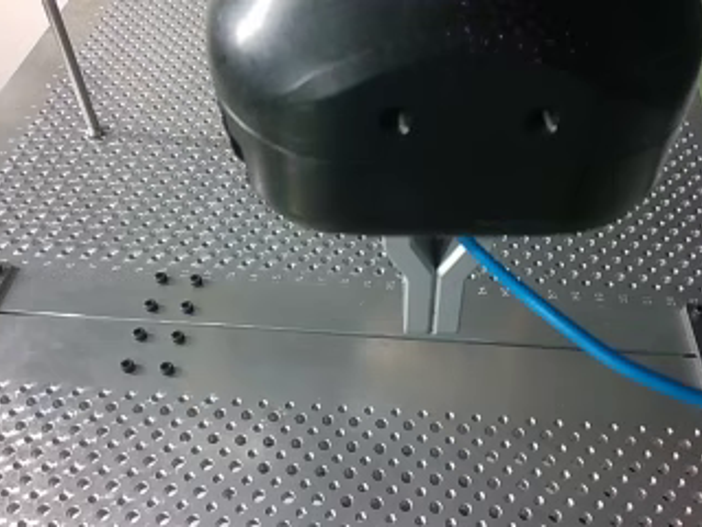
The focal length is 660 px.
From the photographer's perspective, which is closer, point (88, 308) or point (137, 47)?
point (88, 308)

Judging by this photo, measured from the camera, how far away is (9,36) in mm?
1738

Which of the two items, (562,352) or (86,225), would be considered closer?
(562,352)

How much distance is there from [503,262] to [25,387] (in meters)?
0.402

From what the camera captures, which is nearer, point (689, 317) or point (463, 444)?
point (463, 444)

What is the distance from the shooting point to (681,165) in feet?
2.227

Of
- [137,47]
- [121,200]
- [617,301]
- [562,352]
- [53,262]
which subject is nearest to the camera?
[562,352]

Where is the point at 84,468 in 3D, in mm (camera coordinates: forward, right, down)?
(468, -184, 142)

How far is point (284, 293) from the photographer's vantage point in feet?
1.876

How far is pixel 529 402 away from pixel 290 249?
250mm

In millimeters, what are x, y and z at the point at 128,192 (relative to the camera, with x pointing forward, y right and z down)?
(661, -215, -69)

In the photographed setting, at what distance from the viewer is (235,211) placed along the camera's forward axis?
64.1 centimetres

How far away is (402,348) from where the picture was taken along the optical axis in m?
0.532

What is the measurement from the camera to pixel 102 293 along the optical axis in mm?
575

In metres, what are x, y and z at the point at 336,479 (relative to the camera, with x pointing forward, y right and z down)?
(0.458, -0.010, 0.150)

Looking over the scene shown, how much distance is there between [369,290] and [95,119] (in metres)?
0.356

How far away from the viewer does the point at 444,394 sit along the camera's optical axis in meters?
0.502

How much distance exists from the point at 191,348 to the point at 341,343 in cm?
11.8

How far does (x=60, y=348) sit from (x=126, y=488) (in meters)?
0.140

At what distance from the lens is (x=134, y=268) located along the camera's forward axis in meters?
0.594

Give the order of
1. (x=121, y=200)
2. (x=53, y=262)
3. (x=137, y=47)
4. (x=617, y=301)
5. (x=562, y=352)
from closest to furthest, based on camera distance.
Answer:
(x=562, y=352), (x=617, y=301), (x=53, y=262), (x=121, y=200), (x=137, y=47)

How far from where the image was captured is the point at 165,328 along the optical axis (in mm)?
548

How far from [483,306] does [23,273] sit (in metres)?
0.397
